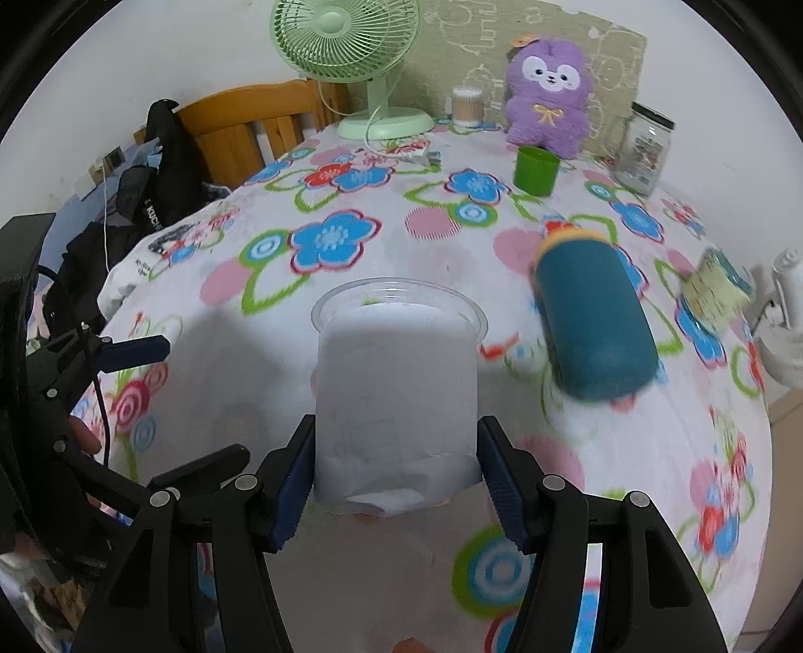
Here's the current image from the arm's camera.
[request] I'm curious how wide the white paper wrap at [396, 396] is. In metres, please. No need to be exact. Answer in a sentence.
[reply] A grasp on the white paper wrap at [396, 396] requires a jaw opening of about 0.05 m.
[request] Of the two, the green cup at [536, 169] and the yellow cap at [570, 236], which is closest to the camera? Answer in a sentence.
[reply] In the depth comparison of the green cup at [536, 169] and the yellow cap at [570, 236], the closer one is the yellow cap.
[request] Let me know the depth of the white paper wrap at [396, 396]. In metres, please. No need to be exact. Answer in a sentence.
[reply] In camera coordinates, the white paper wrap at [396, 396] has a depth of 0.09 m.
